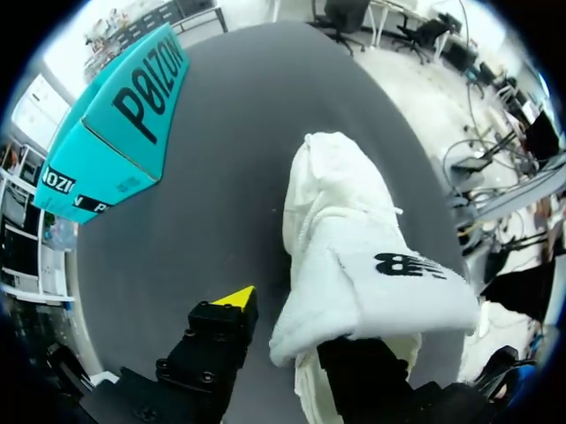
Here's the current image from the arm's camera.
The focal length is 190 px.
From where the picture was taken, the point at 167,244 is about 19.9 cm away.
The distance between the camera and the point at 154,89 comes out to 19.5 cm.
The distance from the camera to the point at 133,208 minus the distance to the point at 236,312 comes out to 13.6 cm.
The distance between the lens and the point at 271,59 is 28.5 cm.
The point at 271,59 and the point at 167,244 sit about 39.1 cm from each other.
